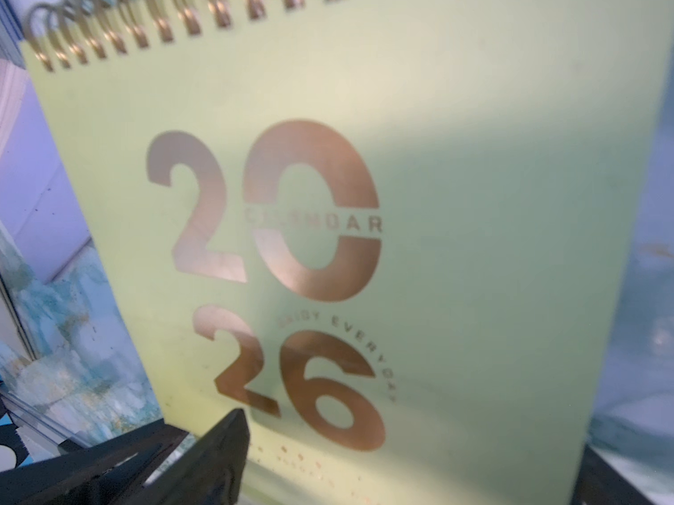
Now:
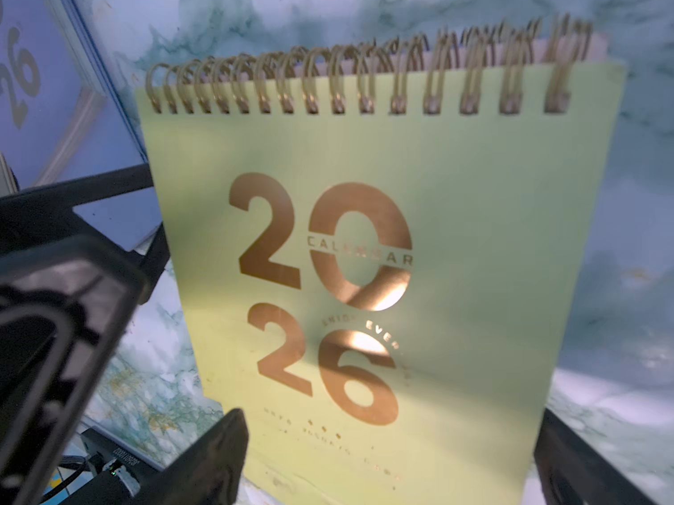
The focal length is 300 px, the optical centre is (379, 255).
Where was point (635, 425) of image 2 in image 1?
[654, 436]
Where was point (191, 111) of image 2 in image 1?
[85, 61]
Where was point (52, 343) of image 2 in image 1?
moved
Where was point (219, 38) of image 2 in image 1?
out of view
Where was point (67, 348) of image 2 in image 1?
moved
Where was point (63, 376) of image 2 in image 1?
moved
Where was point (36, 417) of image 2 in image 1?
moved
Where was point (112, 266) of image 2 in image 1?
moved
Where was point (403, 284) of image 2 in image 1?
moved
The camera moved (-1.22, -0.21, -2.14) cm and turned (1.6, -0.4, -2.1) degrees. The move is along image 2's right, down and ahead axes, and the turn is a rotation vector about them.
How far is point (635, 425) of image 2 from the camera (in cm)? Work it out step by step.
In image 1: (654, 436)
Lens distortion: small, but non-square pixels can throw off triangulation
Depth by eye ≈ 10.5 cm
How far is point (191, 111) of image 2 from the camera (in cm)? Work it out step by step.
In image 1: (85, 61)
Lens distortion: small, but non-square pixels can throw off triangulation
Depth by eye ≈ 10.2 cm
